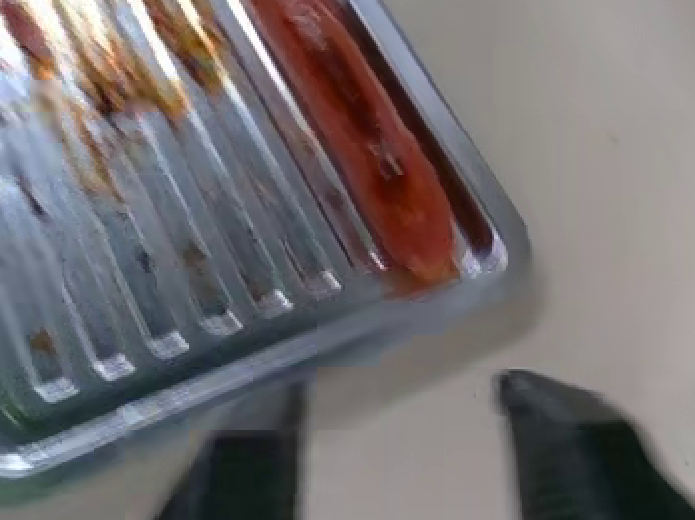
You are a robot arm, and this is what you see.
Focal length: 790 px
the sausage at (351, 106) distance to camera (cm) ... 20.7
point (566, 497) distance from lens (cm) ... 7.1
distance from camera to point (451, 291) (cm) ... 19.1
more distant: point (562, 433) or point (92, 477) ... point (92, 477)
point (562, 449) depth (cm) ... 7.4
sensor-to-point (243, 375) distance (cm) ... 17.4
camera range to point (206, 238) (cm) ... 19.1
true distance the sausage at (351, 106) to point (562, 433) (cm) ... 14.4
